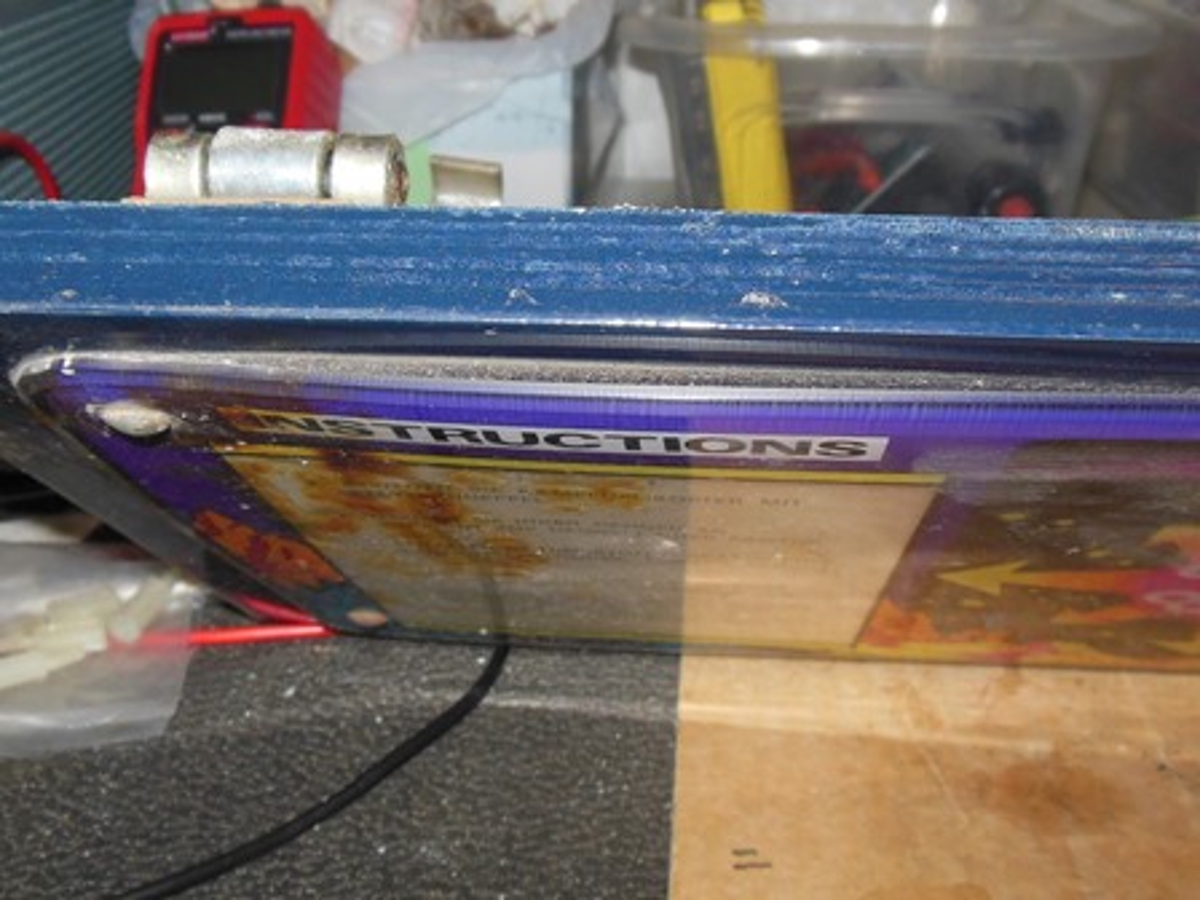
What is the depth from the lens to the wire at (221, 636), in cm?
31.0
